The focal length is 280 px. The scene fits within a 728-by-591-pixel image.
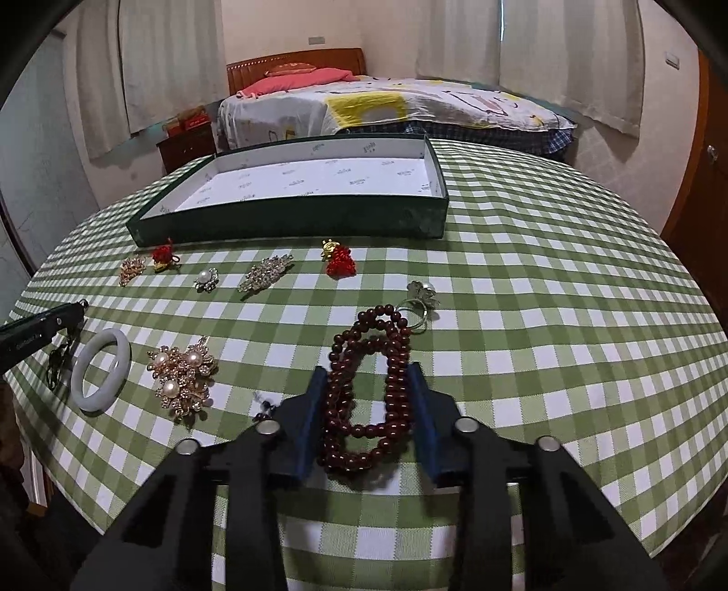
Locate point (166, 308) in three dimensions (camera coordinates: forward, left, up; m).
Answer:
(0.169, 0.150, -0.003)

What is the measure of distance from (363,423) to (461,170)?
32.9cm

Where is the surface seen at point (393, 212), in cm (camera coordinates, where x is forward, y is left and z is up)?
(19.2, -1.9, 6.6)

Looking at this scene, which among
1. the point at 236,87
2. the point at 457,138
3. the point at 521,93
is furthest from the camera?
the point at 236,87

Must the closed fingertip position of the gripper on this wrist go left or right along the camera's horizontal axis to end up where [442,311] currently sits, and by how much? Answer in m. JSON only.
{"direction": "right", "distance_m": 0.042}

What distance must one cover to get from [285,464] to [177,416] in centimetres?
9.5

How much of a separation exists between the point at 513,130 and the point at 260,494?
3.949 ft

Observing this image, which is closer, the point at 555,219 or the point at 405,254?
the point at 405,254

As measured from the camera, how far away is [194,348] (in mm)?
138

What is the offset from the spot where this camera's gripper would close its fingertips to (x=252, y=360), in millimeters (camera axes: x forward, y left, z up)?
(10, 63, 7)

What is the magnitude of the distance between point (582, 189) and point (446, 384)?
1.333 feet

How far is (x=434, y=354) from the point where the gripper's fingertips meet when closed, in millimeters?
36

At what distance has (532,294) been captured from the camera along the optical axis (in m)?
0.163

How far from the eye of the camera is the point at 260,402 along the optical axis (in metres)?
0.123

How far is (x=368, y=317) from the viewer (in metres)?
0.146

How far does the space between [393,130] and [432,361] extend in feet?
2.208

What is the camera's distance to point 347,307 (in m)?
0.163

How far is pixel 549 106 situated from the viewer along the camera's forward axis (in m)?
1.008

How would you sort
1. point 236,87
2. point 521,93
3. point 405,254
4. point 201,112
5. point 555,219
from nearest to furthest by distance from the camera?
point 405,254, point 555,219, point 521,93, point 201,112, point 236,87

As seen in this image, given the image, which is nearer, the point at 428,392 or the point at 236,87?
the point at 428,392

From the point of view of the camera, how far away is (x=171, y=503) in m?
0.041

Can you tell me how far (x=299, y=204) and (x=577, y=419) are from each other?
0.224 m

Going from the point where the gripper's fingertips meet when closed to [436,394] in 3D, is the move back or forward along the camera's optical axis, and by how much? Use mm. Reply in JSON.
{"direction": "back", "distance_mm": 35}

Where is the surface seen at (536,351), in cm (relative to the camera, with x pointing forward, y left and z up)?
(13.4, -9.4, -2.6)

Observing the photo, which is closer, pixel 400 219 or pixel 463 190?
pixel 400 219

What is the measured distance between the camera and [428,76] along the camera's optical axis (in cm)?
157.5

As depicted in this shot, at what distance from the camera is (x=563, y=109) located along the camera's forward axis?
953mm
